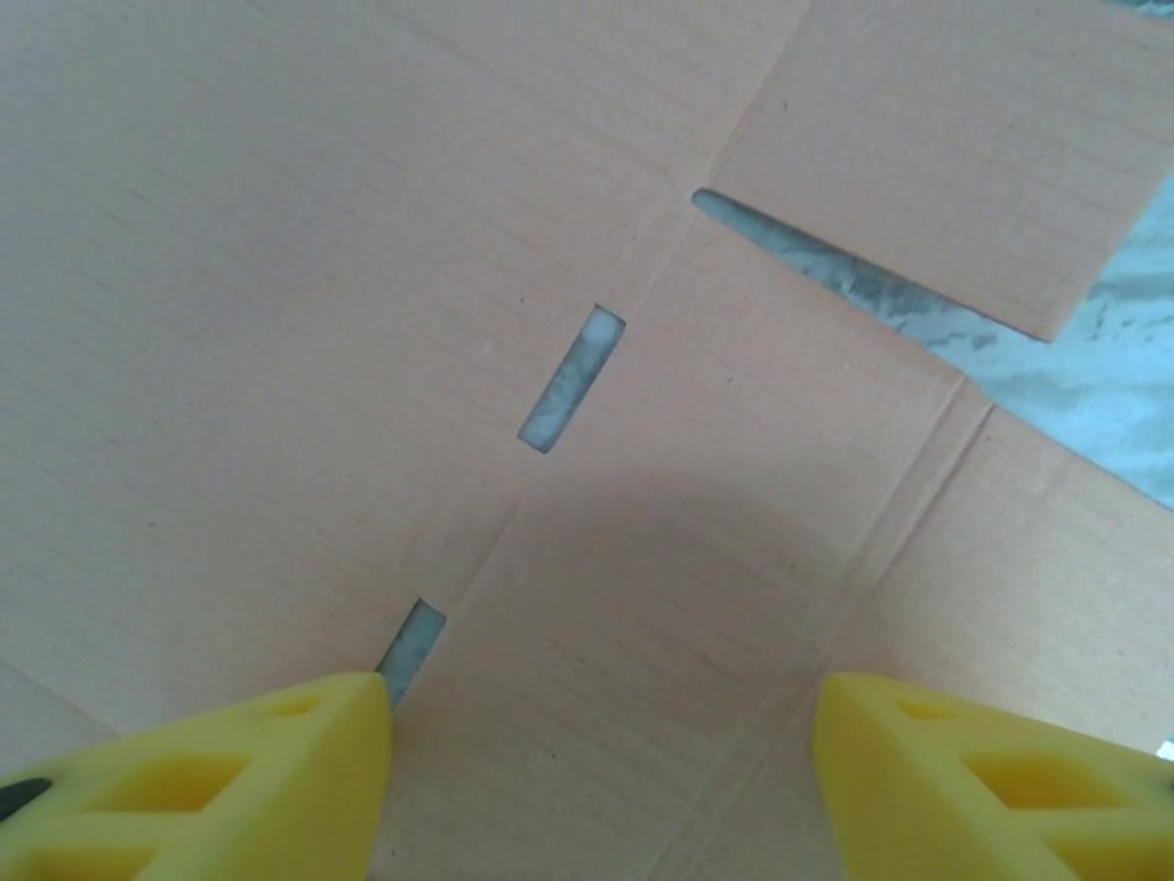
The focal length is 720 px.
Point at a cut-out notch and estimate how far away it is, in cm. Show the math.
Position in the image: (597, 340)
Edges: (532, 445), (613, 314)
Span in pixels = √((613 - 532)² + (445 - 314)²) = 154 px
True span ≈ 2.0 cm
Depth = focal length × true span / span in pixels = 720 × 2.0 / 154 = 9.4 cm
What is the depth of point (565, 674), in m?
0.095
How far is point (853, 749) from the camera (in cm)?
8.2
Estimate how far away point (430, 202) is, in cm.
9.5
